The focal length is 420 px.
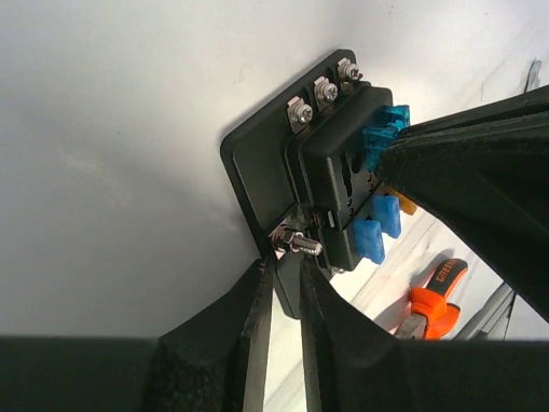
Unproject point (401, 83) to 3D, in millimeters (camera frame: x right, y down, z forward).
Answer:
(59, -57, 195)

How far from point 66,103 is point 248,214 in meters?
0.059

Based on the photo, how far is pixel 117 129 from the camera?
0.095 meters

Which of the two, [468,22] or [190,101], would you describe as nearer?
[190,101]

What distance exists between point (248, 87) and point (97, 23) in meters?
0.044

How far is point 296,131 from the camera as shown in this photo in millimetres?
130

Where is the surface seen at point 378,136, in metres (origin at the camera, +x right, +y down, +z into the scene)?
(0.033, -0.022, 0.133)

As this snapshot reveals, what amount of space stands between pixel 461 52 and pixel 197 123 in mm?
201

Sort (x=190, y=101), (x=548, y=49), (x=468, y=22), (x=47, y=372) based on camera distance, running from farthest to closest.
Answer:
1. (x=548, y=49)
2. (x=468, y=22)
3. (x=190, y=101)
4. (x=47, y=372)

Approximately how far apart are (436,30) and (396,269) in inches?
5.22

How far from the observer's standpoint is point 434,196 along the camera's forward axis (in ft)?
0.400

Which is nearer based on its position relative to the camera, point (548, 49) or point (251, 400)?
point (251, 400)

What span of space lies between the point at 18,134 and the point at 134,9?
36 mm

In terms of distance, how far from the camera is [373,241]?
5.63 inches

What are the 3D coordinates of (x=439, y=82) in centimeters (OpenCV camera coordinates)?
(9.1, -6.8, 23.0)

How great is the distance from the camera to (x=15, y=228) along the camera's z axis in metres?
0.083

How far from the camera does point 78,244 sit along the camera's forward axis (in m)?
0.092

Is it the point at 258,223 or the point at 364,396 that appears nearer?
the point at 364,396

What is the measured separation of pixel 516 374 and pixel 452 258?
311 millimetres

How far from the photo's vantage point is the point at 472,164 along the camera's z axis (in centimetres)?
10.8

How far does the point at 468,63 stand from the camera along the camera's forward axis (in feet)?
0.861

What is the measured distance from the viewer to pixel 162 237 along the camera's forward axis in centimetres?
10.7

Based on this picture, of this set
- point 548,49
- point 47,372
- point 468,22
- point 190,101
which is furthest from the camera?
point 548,49
